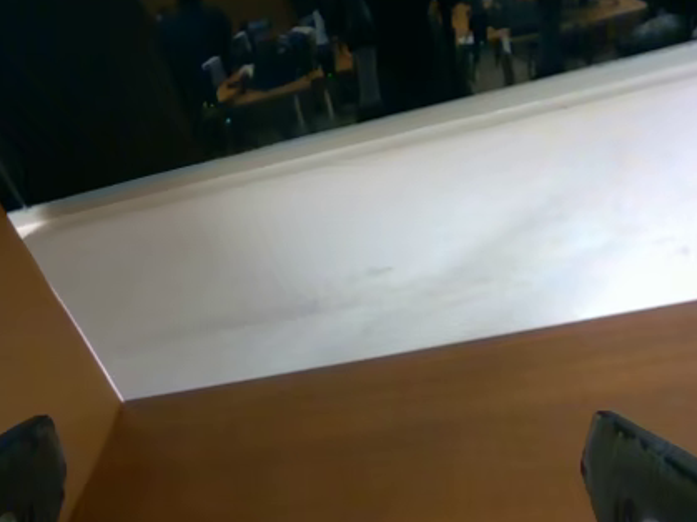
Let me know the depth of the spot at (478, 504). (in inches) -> 26.4
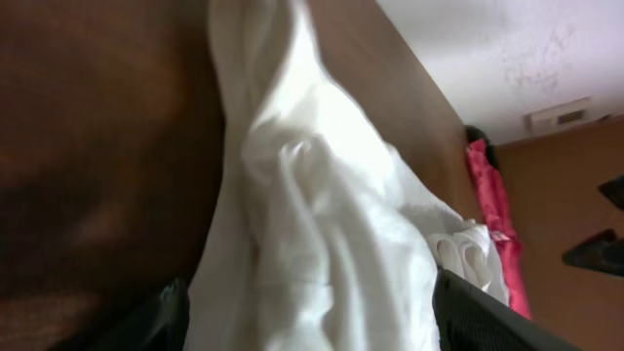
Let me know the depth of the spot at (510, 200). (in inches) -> 38.6
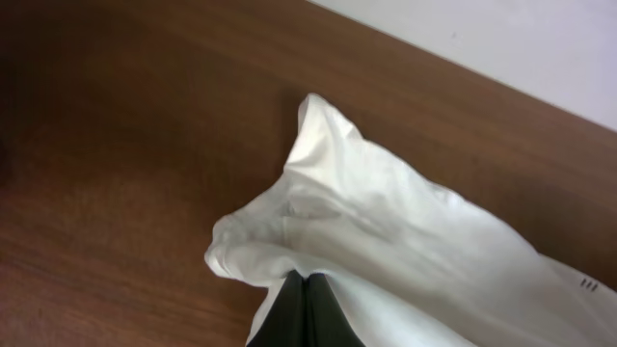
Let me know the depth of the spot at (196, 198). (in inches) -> 11.1
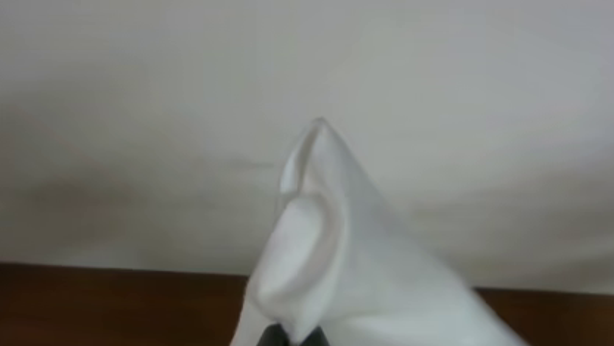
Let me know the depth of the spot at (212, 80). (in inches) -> 12.7
